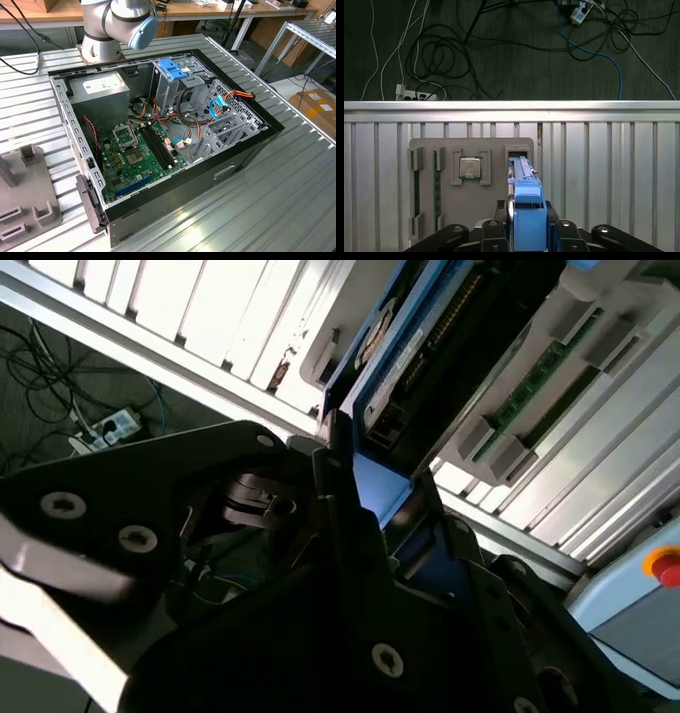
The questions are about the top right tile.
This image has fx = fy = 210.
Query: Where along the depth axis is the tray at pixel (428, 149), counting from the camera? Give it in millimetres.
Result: About 345 millimetres
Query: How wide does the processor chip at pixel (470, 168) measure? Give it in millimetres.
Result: About 37 millimetres
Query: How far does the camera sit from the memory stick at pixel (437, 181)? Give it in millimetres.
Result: About 332 millimetres
